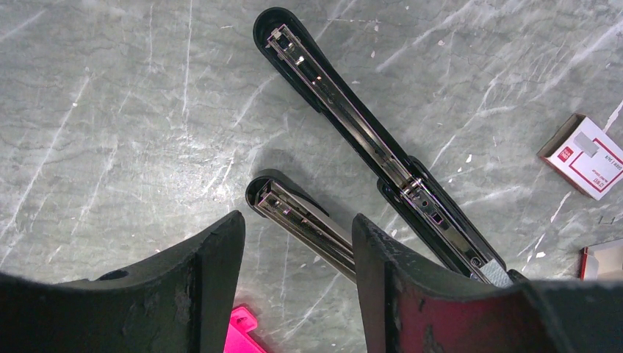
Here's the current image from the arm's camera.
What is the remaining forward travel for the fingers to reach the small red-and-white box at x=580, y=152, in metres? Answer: ~0.087 metres.
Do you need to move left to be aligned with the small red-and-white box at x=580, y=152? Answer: No.
